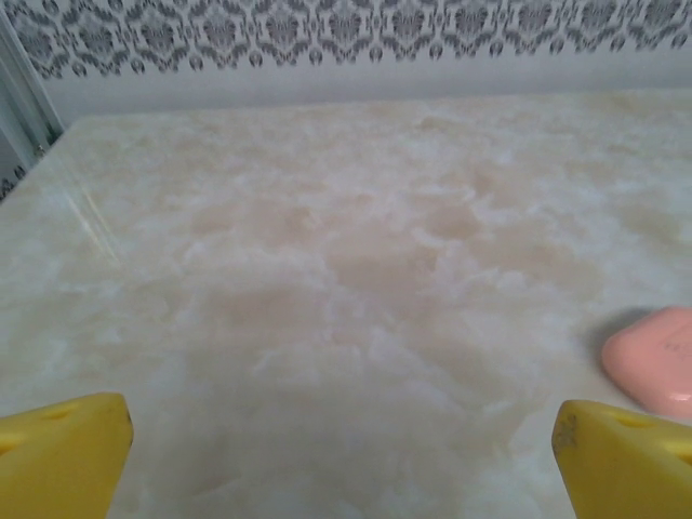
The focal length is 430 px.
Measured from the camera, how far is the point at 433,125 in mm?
396

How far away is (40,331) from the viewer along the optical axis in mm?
246

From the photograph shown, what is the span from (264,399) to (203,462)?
3.8 centimetres

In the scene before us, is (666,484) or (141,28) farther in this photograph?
(141,28)

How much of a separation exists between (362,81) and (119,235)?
28.2 centimetres

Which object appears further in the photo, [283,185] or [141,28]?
[141,28]

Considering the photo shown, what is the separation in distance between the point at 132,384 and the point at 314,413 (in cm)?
9.7

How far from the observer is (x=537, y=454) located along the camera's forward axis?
184 millimetres

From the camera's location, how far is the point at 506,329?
232mm

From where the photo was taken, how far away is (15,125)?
0.435 m

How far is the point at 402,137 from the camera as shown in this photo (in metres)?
0.383

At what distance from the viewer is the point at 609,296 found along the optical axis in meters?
0.244

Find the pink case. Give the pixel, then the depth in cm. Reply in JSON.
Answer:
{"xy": [654, 357], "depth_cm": 19.4}

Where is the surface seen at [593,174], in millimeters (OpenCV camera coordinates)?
(200, -69, 331)

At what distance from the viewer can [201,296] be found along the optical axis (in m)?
0.259

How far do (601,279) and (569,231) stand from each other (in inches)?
1.74

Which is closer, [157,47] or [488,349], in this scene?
[488,349]

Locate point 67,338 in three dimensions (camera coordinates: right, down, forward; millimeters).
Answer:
(-155, 43, 241)
